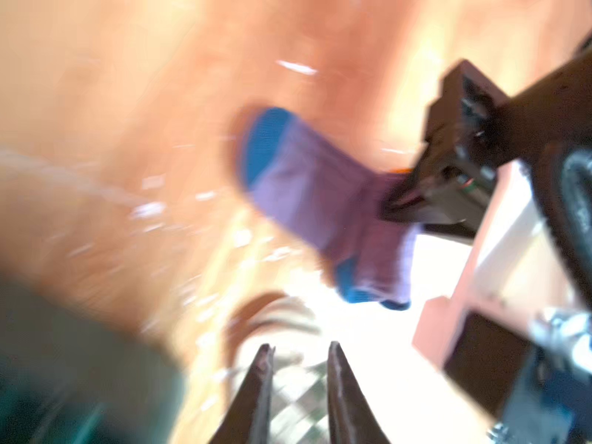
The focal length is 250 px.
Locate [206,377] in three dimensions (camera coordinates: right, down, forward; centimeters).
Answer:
(-7.1, 11.5, 20.0)

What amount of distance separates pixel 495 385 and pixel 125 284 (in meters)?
0.23

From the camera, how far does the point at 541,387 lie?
0.282 ft

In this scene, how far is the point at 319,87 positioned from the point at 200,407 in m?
0.27

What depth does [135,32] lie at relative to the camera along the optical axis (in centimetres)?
21.0

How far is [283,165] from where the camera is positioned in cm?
21.1

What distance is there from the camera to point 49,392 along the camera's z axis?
0.607 feet

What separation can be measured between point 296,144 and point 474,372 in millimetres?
178

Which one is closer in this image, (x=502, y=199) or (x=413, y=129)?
(x=502, y=199)

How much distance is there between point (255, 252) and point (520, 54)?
33.8cm

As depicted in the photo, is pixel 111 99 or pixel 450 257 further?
pixel 450 257

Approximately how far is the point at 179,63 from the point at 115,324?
0.21 m

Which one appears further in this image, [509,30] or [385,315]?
[509,30]

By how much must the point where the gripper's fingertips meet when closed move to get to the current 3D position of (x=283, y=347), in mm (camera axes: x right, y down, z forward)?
(-8, 41, 95)

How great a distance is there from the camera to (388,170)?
23.0 cm

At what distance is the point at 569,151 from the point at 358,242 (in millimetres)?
133

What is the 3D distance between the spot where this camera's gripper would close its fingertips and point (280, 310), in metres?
0.10

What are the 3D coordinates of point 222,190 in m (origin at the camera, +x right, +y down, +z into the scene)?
(-0.062, -0.025, 0.211)

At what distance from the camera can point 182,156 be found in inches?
8.21

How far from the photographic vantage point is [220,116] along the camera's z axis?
215mm

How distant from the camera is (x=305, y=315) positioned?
197 millimetres

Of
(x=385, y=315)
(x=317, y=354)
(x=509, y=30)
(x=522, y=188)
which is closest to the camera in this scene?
(x=522, y=188)

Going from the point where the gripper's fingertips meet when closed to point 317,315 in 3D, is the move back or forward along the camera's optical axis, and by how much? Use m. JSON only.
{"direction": "forward", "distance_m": 0.114}

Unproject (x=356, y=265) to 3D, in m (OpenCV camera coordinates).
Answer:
(0.049, 0.032, 0.200)

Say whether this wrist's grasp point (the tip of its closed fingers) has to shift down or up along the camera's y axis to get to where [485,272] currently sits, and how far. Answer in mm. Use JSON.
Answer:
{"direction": "up", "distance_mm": 29}

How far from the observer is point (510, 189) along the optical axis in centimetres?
10.3

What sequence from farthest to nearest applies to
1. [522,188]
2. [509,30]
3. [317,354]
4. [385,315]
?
[509,30]
[385,315]
[317,354]
[522,188]
